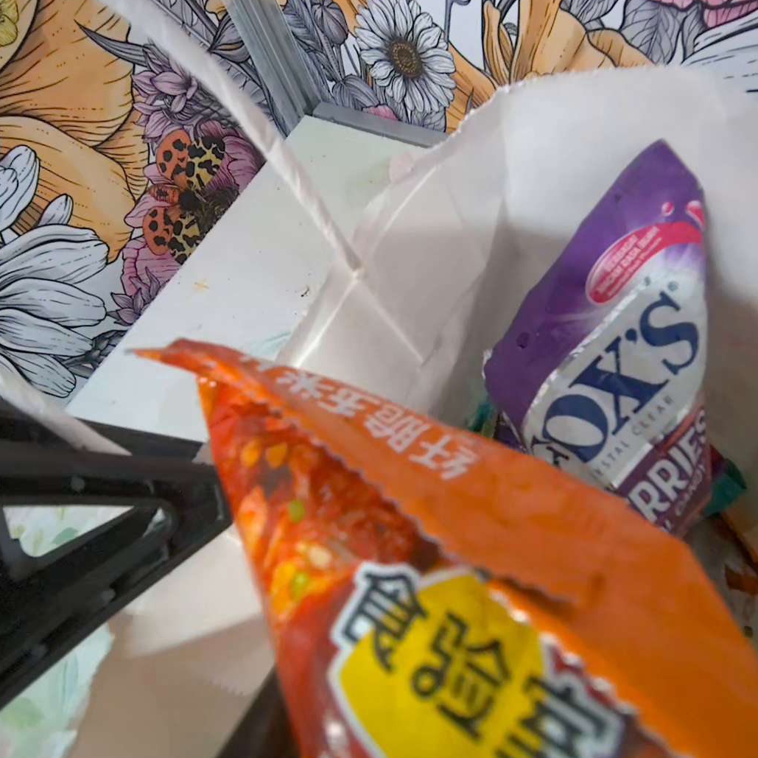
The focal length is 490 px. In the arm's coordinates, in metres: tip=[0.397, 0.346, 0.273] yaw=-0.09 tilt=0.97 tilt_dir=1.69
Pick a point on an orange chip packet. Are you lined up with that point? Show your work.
Orange chip packet: pixel (521, 662)
Going straight down, the gripper lands at: (396, 682)
Error right in the picture ~ 0.026 m
Error up in the picture ~ 0.002 m
Picture right, in the arm's axes = (cos(yaw), sin(yaw)) = (cos(-0.09), sin(-0.09)) = (0.996, -0.090)
Picture up, in the arm's axes = (-sin(yaw), cos(yaw)) = (0.090, 0.996)
Move = error right * picture right + error up * picture up = 0.026 * (0.996, -0.090) + 0.002 * (0.090, 0.996) = (0.026, 0.000) m
Goal = tip + move = (0.397, 0.346) + (0.026, 0.000) = (0.423, 0.346) m
Length of the move = sqrt(0.026**2 + 0.000**2) = 0.026 m
Lined up (within 0.02 m)? 0.026 >= 0.02, so no
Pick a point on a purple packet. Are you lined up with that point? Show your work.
Purple packet: pixel (594, 367)
Going straight down, the gripper lands at: (396, 682)
Error right in the picture ~ 0.051 m
Error up in the picture ~ 0.077 m
Picture right, in the arm's axes = (cos(yaw), sin(yaw)) = (cos(-0.09), sin(-0.09)) = (0.996, -0.090)
Picture up, in the arm's axes = (-sin(yaw), cos(yaw)) = (0.090, 0.996)
Move = error right * picture right + error up * picture up = 0.051 * (0.996, -0.090) + 0.077 * (0.090, 0.996) = (0.058, 0.072) m
Goal = tip + move = (0.397, 0.346) + (0.058, 0.072) = (0.455, 0.418) m
Length of the move = sqrt(0.058**2 + 0.072**2) = 0.092 m
Lined up (within 0.02 m)? 0.092 >= 0.02, so no
